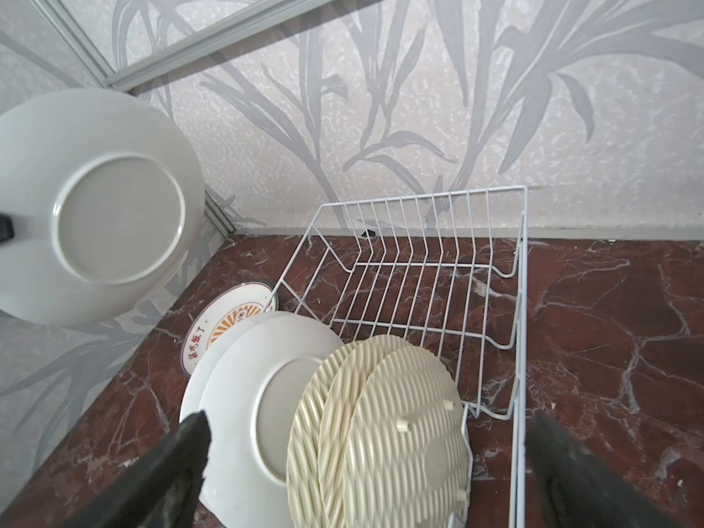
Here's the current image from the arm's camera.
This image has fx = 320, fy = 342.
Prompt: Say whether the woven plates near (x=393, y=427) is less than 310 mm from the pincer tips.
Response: Yes

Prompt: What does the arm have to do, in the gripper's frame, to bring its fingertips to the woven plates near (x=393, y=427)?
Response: Right 21 mm; down 147 mm; forward 106 mm

